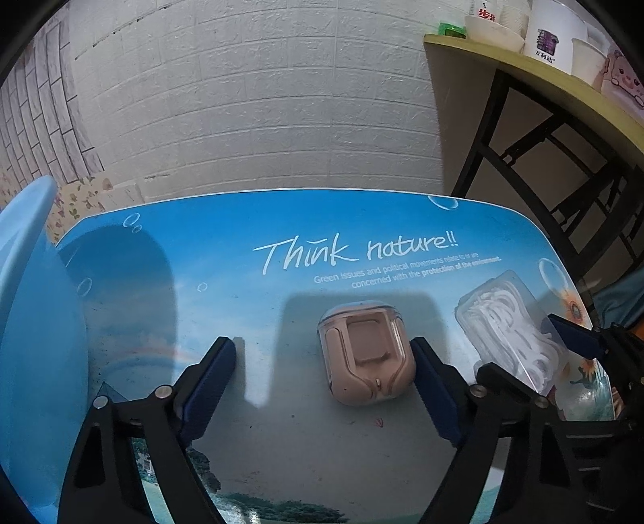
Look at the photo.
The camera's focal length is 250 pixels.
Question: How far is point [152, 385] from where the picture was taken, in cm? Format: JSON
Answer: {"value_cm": 10.3}

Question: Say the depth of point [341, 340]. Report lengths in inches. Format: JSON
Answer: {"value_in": 3.9}

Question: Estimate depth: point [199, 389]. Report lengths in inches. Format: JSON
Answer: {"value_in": 2.9}

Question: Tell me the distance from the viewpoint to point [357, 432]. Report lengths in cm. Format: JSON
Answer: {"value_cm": 9.8}

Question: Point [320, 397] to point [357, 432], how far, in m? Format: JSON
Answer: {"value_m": 0.025}

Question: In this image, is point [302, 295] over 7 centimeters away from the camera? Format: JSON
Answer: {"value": true}

